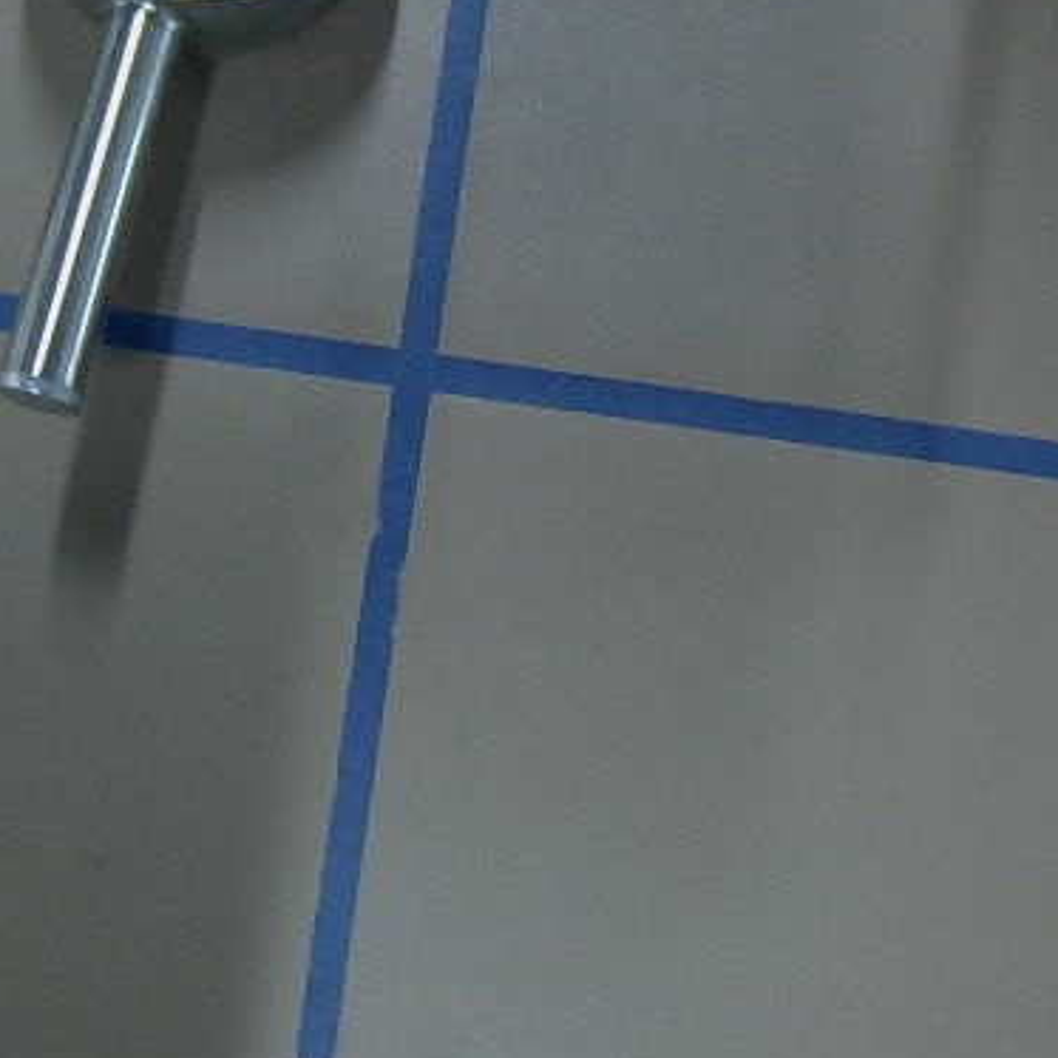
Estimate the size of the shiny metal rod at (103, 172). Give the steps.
True span ≈ 9.7 cm
Opposite edges: (36, 407), (152, 7)
Span in the image = sqrt((152 - 36)^2 + (407 - 7)^2) = 416 px
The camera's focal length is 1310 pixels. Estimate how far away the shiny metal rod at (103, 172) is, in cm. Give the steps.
Depth = focal length * true span / span in the image = 1310 * 9.7 / 416 = 30.5 cm
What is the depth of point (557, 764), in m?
0.342
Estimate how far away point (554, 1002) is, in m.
0.340
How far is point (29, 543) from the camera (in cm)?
34.1
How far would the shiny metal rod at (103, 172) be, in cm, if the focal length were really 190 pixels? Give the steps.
Depth = focal length * true span / span in the image = 190 * 9.7 / 416 = 4.4 cm
